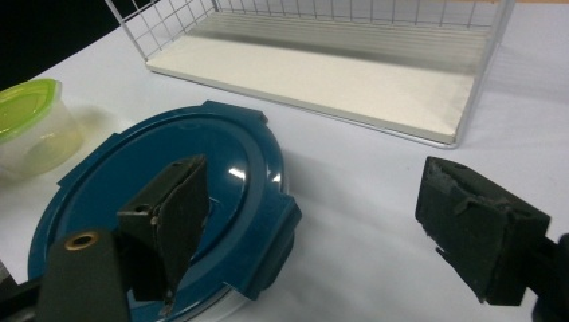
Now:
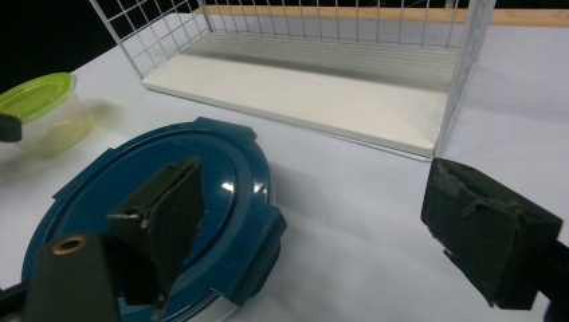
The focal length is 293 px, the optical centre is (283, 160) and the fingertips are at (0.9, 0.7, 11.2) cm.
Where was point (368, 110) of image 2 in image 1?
[383, 94]
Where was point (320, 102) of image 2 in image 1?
[332, 85]
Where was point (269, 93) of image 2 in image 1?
[279, 75]
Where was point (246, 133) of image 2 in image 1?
[256, 117]
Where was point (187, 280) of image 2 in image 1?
[198, 273]
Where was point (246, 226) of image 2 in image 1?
[259, 216]
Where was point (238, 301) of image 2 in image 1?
[252, 295]
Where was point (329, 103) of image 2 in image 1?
[342, 87]
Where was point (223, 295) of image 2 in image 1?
[236, 290]
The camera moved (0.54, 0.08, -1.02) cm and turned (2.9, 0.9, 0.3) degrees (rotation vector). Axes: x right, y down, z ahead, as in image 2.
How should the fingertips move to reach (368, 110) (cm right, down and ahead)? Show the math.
Same point in image 1: (383, 94)
Lens distortion: small
Without the rotation = (383, 94) rotated by (-2.9, -0.9, -0.3) degrees = (377, 109)
Parallax in x = 377 − 368 = 9 px, too small to triangulate
Estimated depth ≈ 27.3 cm
Right of the camera = (x − centre x) × depth / focal length = (368 − 283) × 27.3 / 293 = 7.9 cm
Down from the camera = (y − centre y) × depth / focal length = (110 − 160) × 27.3 / 293 = -4.7 cm
Offset = (right, down, depth) − fingertips = (7.9, -4.7, 27.3) − (0.9, 0.7, 11.2) = (7.0, -5.4, 16.1) cm
Would closing now pinch that exact spot? no
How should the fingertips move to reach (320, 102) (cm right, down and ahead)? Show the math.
Same point in image 1: (332, 85)
Lens distortion: small
Without the rotation = (332, 85) rotated by (-2.9, -0.9, -0.3) degrees = (326, 101)
Parallax in x = 326 − 320 = 6 px, too small to triangulate
Estimated depth ≈ 29.7 cm
Right of the camera = (x − centre x) × depth / focal length = (320 − 283) × 29.7 / 293 = 3.8 cm
Down from the camera = (y − centre y) × depth / focal length = (102 − 160) × 29.7 / 293 = -5.9 cm
Offset = (right, down, depth) − fingertips = (3.8, -5.9, 29.7) − (0.9, 0.7, 11.2) = (2.9, -6.6, 18.5) cm
Would closing now pinch that exact spot? no
